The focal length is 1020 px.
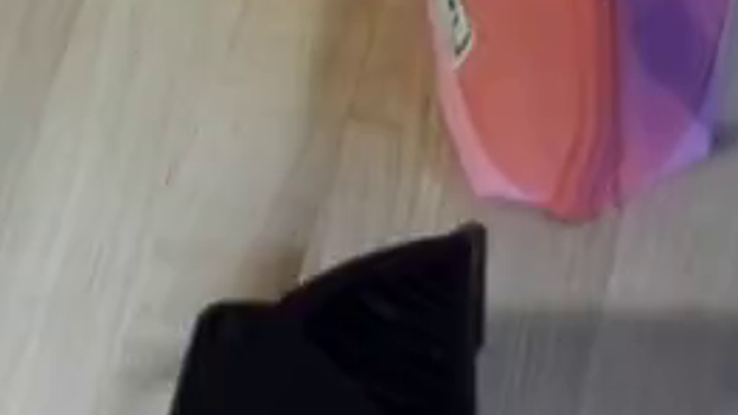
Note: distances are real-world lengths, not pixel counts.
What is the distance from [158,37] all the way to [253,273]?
8.3cm

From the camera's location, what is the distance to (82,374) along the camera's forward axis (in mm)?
316

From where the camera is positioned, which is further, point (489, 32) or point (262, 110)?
point (262, 110)

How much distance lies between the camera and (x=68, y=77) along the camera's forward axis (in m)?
0.337

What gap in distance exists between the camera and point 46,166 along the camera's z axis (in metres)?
0.331

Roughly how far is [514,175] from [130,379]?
0.130 meters

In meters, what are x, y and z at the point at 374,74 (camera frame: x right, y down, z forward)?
(0.002, -0.042, 0.327)

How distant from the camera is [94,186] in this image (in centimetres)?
32.8

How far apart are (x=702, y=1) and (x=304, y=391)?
7.20 inches

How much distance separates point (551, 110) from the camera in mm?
259

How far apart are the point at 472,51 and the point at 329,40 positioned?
68 millimetres

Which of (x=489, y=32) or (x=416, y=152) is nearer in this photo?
(x=489, y=32)

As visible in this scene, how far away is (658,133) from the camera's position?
278 millimetres

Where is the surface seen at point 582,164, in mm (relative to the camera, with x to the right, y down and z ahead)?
(56, -11, 265)

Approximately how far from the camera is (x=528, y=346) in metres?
0.304

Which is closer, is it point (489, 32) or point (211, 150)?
point (489, 32)

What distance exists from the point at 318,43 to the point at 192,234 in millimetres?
72

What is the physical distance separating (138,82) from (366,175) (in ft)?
0.257

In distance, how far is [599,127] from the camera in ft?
0.835

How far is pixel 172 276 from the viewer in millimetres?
320

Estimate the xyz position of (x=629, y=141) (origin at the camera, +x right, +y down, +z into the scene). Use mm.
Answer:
(70, -18, 270)
